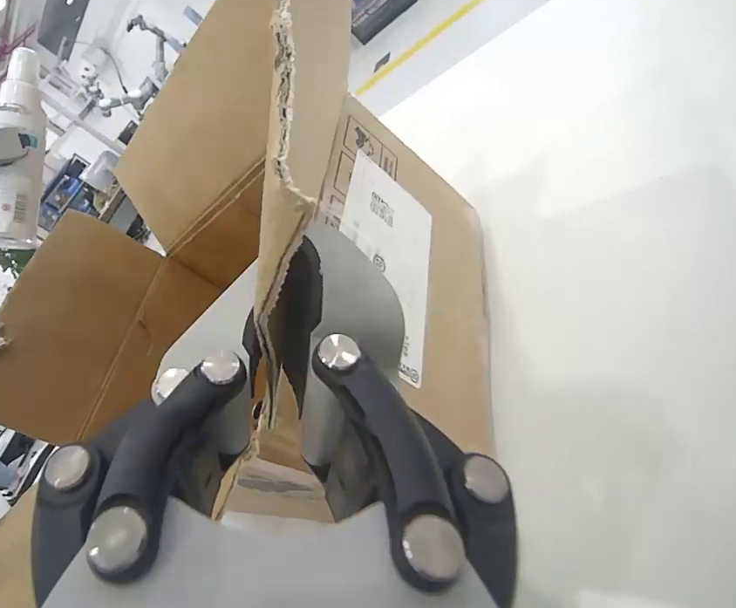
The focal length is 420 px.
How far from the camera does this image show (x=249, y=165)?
1.133 ft

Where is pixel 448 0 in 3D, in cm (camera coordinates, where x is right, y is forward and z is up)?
(39.7, 193.6, 145.1)

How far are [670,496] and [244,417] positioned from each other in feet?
0.690

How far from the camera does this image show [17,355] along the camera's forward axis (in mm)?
296

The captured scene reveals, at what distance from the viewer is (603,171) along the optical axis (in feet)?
1.022

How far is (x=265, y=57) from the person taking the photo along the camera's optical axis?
0.290m

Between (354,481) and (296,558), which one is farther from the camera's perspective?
(354,481)

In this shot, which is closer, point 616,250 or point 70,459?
point 70,459

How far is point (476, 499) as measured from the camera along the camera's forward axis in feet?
0.245

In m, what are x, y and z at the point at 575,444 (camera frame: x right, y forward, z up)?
(0.107, 0.248, -0.074)

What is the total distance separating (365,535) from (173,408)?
4.0 centimetres

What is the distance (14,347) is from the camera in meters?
0.295

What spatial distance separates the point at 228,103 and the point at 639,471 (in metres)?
0.364

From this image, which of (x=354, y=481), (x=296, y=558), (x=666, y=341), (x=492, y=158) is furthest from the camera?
(x=492, y=158)

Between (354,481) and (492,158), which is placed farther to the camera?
(492,158)

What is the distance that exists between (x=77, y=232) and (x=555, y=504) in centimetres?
42.2

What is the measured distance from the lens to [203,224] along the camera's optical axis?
40.2cm

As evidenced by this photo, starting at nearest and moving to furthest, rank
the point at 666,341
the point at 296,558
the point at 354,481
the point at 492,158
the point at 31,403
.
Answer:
the point at 296,558 → the point at 354,481 → the point at 666,341 → the point at 31,403 → the point at 492,158

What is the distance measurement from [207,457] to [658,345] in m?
0.244

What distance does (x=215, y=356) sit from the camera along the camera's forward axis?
0.085m

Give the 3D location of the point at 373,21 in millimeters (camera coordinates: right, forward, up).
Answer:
(45, 2452, 1742)

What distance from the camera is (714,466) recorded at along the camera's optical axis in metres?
0.207
